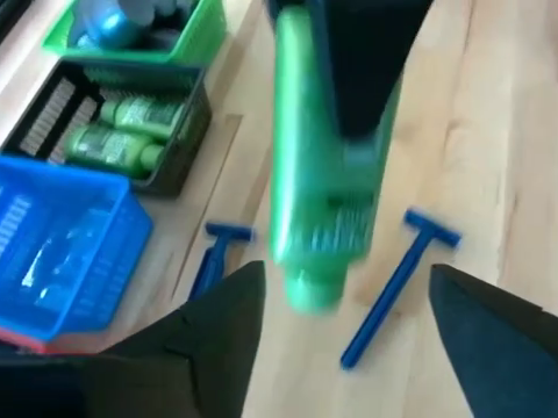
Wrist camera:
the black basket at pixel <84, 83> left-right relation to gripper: Left
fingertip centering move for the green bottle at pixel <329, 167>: Left 0.6 centimetres, up 3.1 centimetres
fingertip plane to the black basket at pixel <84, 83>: 27.9 centimetres
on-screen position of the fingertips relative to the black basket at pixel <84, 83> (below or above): Below
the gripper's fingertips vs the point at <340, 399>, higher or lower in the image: Higher
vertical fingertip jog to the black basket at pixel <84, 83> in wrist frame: Up 5.0 centimetres
